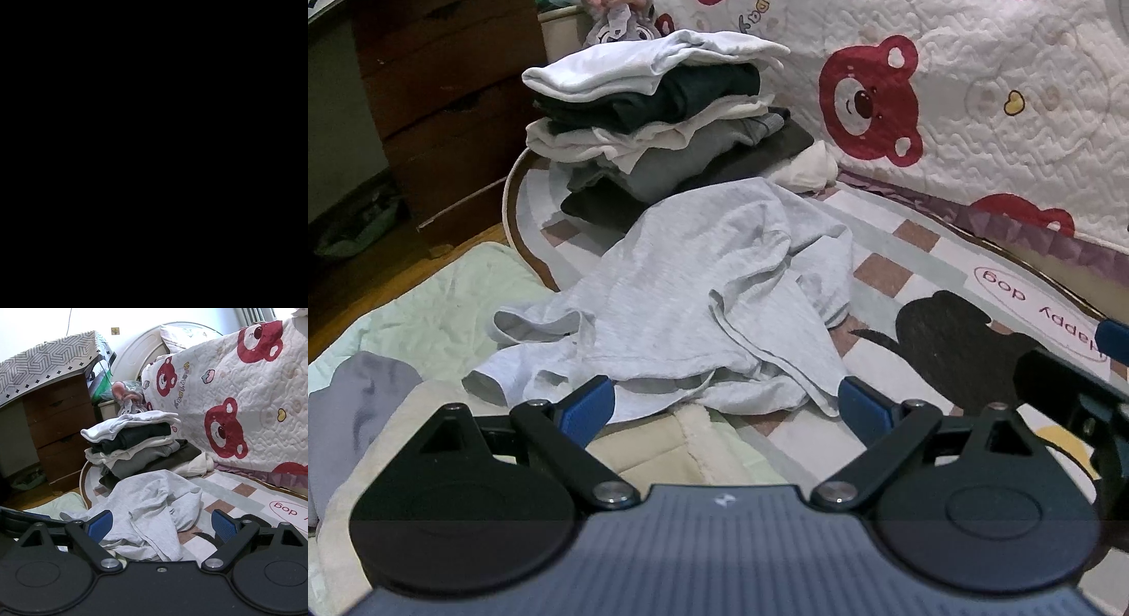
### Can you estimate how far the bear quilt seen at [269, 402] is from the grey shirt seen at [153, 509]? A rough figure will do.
About 485 millimeters

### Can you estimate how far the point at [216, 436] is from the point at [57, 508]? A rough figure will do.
About 734 millimeters

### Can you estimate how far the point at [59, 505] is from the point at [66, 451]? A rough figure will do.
About 287 millimeters

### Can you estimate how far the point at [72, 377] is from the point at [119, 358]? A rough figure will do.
About 730 millimeters

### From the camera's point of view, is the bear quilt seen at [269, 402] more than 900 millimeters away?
No

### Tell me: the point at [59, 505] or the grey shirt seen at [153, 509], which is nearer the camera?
The grey shirt seen at [153, 509]

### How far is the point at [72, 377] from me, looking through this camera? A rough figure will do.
About 706 millimeters

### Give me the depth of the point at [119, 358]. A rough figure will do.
About 1270 millimeters

